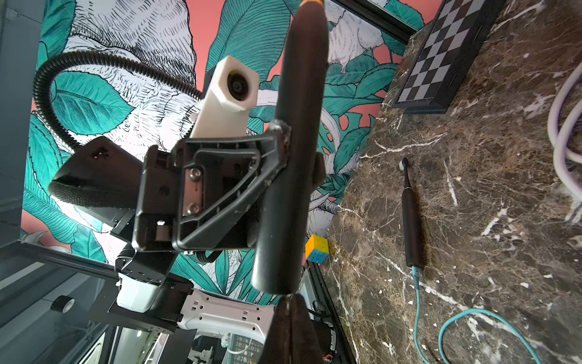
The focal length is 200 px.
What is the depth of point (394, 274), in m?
0.37
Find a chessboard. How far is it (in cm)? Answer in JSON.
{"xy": [437, 56], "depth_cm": 39.8}
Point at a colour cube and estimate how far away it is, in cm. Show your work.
Position in the image: (316, 249)
Endpoints: (313, 261), (321, 237)
Size in the image = sqrt((321 - 313)**2 + (261 - 237)**2) = 25 px
True size ~ 7.6 cm
Depth = focal length * true size / size in the image = 200 * 7.6 / 25 = 60.8 cm
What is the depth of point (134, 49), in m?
0.56
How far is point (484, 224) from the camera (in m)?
0.26
